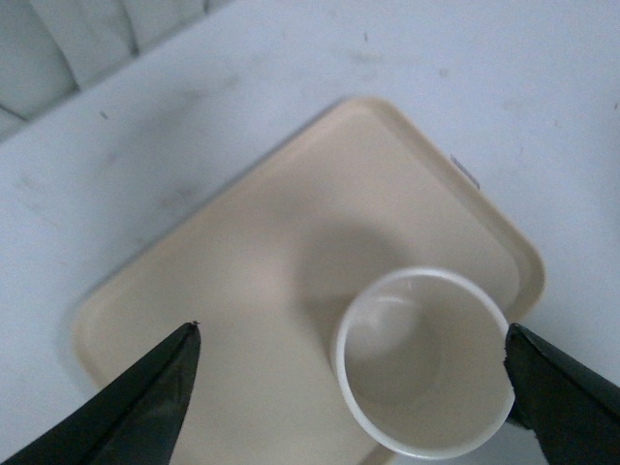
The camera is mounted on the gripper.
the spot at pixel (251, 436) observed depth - 252mm
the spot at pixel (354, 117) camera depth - 323mm
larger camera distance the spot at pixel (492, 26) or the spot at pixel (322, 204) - the spot at pixel (492, 26)
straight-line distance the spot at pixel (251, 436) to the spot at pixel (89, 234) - 181mm
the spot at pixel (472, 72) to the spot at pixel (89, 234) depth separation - 65mm
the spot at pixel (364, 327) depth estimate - 275mm
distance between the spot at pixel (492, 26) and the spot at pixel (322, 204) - 244mm
